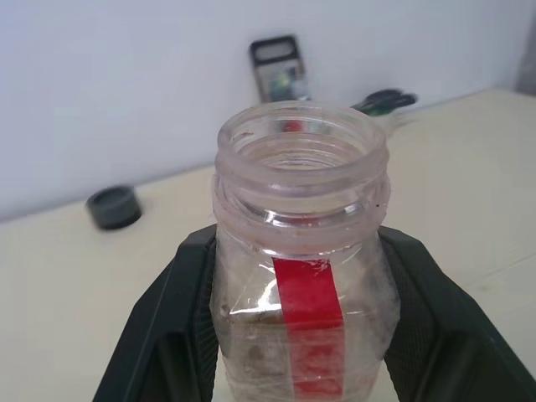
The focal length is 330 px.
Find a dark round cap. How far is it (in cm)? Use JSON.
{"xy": [114, 207], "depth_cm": 42.7}
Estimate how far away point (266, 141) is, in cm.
8.0
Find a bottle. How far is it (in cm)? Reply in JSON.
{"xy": [306, 303], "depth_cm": 6.4}
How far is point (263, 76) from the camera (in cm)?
52.4
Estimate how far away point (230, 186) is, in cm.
6.7
